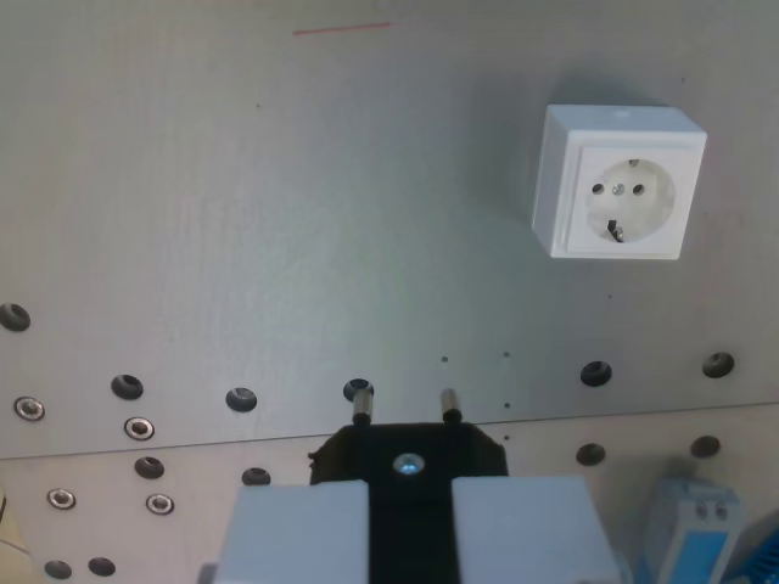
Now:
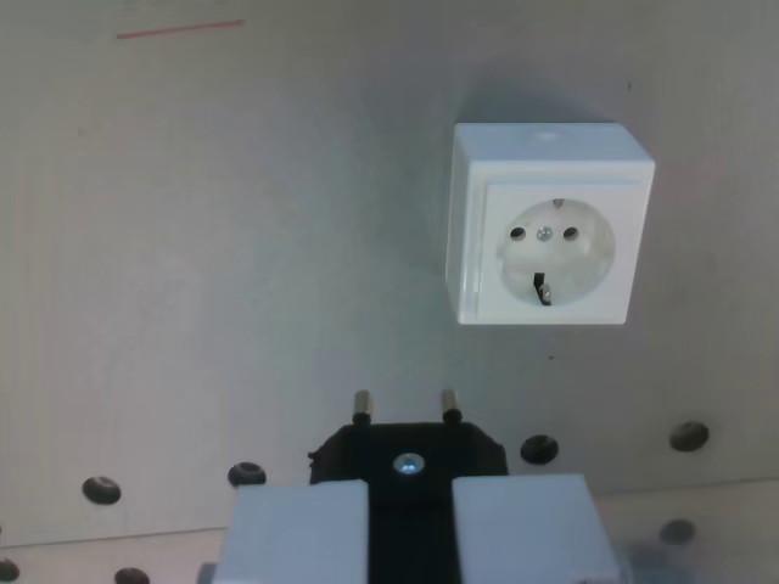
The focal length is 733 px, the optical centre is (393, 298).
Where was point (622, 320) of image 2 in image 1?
[676, 256]
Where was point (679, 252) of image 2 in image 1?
[717, 211]
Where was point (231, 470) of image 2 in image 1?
[345, 386]
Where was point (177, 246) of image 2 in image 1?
[323, 198]
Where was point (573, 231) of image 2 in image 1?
[641, 188]
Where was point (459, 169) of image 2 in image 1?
[554, 138]
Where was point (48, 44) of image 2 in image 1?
[242, 38]
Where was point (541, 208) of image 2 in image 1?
[619, 168]
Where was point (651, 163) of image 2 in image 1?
[704, 134]
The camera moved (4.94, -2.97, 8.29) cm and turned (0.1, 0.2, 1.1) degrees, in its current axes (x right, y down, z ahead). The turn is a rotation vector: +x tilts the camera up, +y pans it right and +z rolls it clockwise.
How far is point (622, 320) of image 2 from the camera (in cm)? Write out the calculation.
Same point in image 1: (676, 256)
Lens distortion: small
With the camera's turn undone = (676, 256) rotated by (-0.1, -0.2, -1.1) degrees = (672, 252)
Parallax in y = 252 − 320 = -68 px
Pixels from centre = 252 − 298 = -46 px
Depth = (focal length × move down − pixels from centre × move ahead) ÷ parallax = (733 × (-2.97) − (-46) × 8.29) ÷ (-68) = (-2177.01 − (-381.34)) ÷ (-68) = -1795.67 ÷ (-68) = 26.4 cm
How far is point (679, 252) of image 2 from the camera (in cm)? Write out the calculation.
Same point in image 1: (717, 211)
Lens distortion: small
With the camera's turn undone = (717, 211) rotated by (-0.1, -0.2, -1.1) degrees = (712, 206)
Parallax in y = 206 − 252 = -46 px
Pixels from centre = 206 − 298 = -92 px
Depth = (focal length × move down − pixels from centre × move ahead) ÷ parallax = (733 × (-2.97) − (-92) × 8.29) ÷ (-46) = (-2177.01 − (-762.68)) ÷ (-46) = -1414.33 ÷ (-46) = 30.7 cm
